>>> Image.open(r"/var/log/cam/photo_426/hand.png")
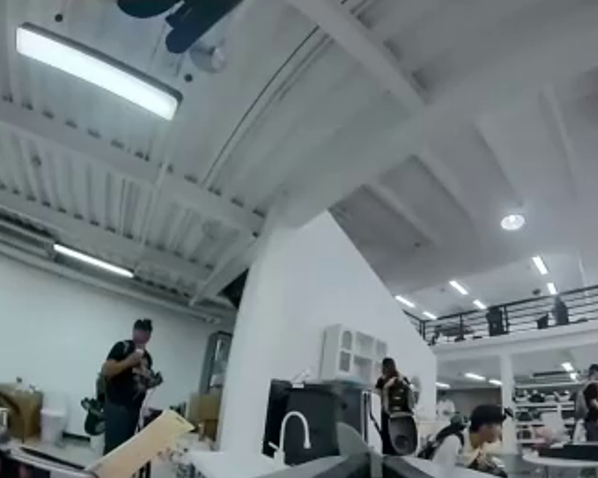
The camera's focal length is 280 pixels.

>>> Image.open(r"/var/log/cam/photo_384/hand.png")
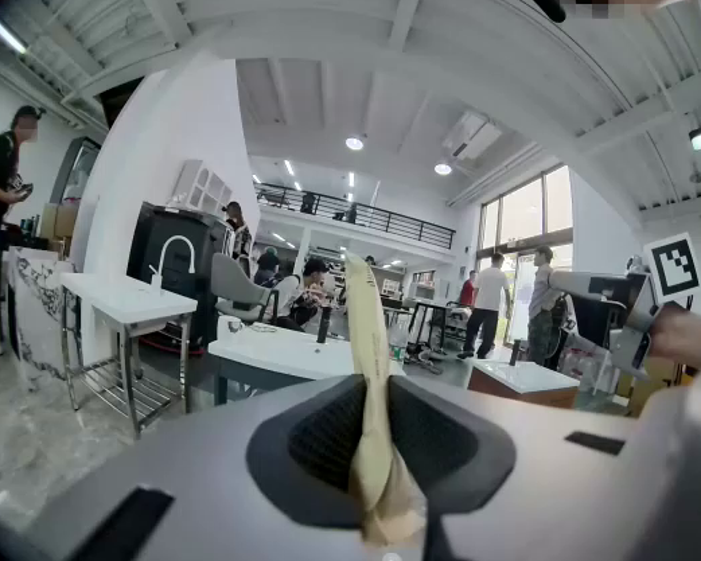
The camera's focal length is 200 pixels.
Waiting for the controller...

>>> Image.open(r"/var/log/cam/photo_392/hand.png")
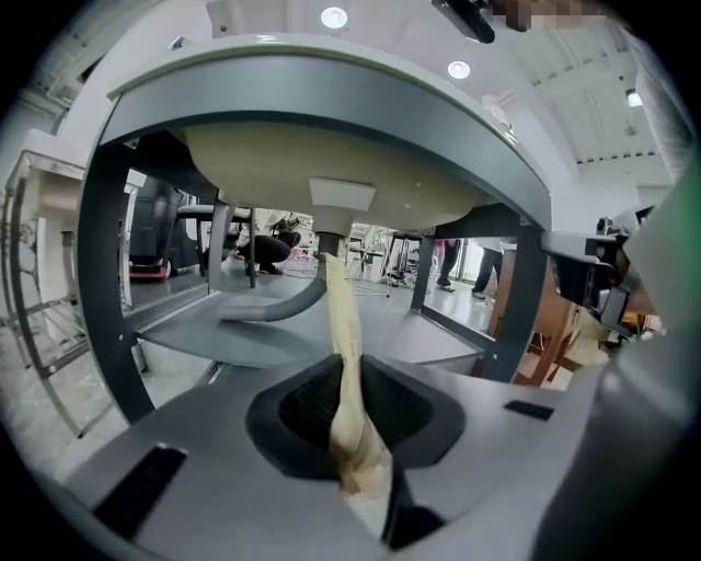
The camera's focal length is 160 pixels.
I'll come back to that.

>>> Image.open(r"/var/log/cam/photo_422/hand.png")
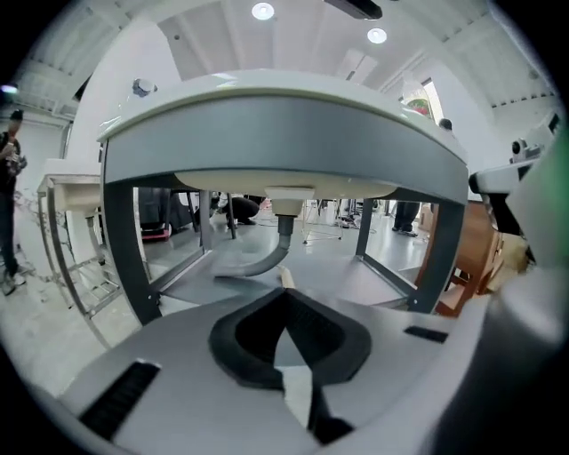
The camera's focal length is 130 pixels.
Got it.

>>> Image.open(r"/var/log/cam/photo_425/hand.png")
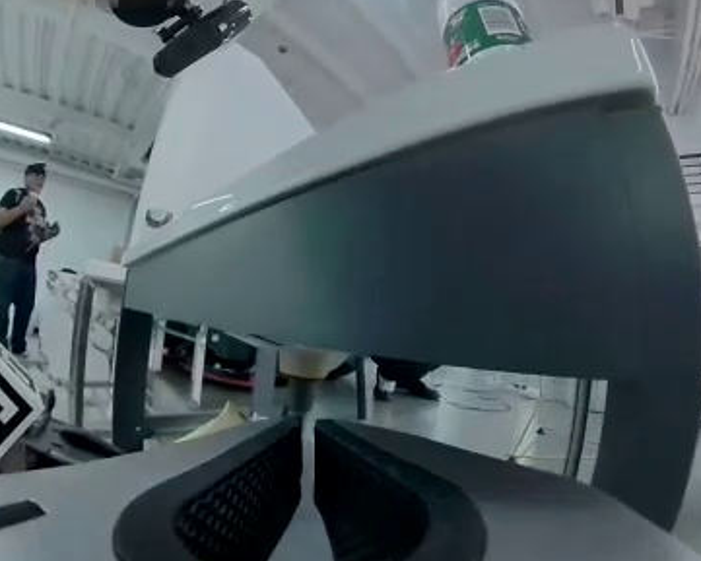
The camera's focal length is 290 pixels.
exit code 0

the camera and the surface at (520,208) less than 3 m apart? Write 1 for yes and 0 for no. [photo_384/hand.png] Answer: 0
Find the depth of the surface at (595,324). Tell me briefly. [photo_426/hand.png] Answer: Somewhere near 3.22 m.
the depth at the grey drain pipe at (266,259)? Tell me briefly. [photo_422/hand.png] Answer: Depth: 0.33 m.
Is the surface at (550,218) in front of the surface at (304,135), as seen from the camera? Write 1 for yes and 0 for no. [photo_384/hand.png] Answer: 1
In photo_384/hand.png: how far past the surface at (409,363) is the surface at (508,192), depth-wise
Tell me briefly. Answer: The gap is 2.50 m.
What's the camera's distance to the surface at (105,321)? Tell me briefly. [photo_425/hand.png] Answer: Approximately 1.39 m.
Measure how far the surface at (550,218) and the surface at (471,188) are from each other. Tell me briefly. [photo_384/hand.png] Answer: The distance is about 2.69 m.
